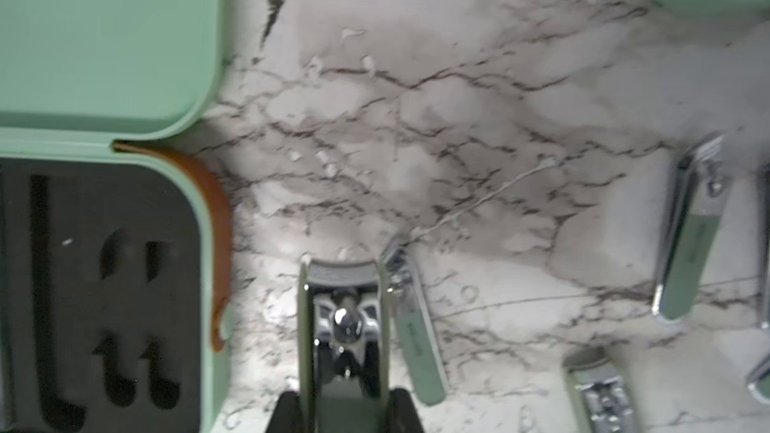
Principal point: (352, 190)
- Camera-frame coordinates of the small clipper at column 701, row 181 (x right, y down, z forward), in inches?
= (4.4, 0.0, 5.2)
